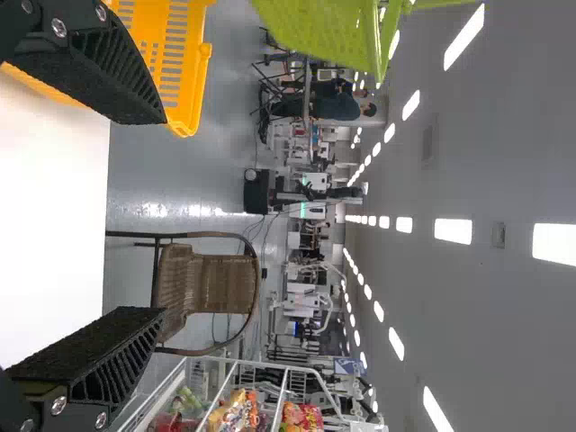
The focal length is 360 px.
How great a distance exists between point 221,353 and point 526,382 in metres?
2.84

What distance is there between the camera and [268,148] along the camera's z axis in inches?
238.89

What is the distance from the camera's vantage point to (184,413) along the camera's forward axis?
1.71 metres

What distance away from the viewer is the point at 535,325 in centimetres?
268.5

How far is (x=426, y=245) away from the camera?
5415 mm

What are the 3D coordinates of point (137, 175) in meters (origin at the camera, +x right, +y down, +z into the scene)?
(-0.888, -0.219, 2.031)

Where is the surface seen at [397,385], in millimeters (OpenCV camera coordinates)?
(1954, 3194, 6535)

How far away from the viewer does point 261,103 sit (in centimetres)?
522.3

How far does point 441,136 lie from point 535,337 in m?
3.12

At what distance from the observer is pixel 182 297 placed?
68.39 inches

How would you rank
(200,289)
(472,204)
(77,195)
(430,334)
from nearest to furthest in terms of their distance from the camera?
1. (77,195)
2. (200,289)
3. (472,204)
4. (430,334)

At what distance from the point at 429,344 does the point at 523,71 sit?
365.5 cm

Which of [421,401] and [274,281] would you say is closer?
[421,401]

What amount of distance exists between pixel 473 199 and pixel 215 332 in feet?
10.40

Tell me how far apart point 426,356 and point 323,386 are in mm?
3887

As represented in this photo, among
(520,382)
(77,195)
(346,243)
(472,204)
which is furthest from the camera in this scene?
(346,243)

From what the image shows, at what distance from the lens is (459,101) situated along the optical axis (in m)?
4.43

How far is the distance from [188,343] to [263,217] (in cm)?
302.8

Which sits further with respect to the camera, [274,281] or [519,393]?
[274,281]

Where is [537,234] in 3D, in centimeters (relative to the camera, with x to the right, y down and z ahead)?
(185.6, 15.5, 265.4)

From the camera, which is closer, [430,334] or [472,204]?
[472,204]

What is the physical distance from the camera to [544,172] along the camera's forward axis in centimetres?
269.6

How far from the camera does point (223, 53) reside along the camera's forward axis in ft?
11.37
